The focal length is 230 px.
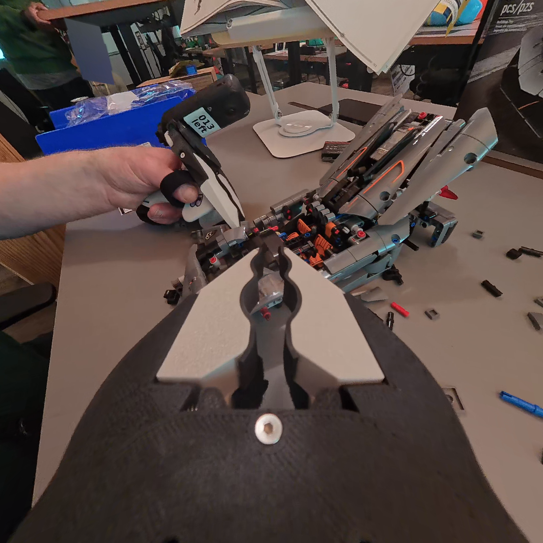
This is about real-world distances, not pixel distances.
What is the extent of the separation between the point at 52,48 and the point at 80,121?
1788mm

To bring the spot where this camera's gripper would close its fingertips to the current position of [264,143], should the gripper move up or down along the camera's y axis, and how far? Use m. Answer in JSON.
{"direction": "up", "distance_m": 0.258}

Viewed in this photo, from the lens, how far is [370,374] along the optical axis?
0.065 meters

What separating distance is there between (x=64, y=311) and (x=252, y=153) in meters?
0.400

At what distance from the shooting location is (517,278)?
0.668 ft

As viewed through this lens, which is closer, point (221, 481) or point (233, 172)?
point (221, 481)

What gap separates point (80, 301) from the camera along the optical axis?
26.0 cm

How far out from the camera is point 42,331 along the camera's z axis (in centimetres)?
122.4

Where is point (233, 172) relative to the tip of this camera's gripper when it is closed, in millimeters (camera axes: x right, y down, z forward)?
(-70, -166, 265)

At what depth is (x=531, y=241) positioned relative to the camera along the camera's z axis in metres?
0.228

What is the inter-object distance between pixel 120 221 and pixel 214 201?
210mm

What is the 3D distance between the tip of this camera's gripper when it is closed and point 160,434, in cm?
11.8

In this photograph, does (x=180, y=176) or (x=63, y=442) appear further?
(x=180, y=176)

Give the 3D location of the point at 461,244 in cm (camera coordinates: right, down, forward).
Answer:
(19.9, -2.8, 23.7)

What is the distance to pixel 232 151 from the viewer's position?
48.3cm

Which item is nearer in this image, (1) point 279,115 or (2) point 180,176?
(2) point 180,176

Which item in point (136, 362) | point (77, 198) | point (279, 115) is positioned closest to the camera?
point (136, 362)

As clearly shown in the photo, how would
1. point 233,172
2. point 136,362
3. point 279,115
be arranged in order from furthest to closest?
point 279,115 → point 233,172 → point 136,362

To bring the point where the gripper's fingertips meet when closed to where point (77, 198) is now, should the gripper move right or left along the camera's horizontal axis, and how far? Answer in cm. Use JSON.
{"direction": "left", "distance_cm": 23.9}

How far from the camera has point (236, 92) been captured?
25.9 centimetres

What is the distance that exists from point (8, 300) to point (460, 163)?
77.4 cm

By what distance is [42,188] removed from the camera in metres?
0.266

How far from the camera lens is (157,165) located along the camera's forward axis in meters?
0.261

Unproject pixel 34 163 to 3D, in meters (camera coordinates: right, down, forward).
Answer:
(-0.270, -0.123, 0.259)

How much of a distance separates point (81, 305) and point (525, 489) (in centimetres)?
38.3

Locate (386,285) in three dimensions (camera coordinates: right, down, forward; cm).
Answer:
(11.1, 1.4, 21.9)

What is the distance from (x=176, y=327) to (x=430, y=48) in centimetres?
213.3
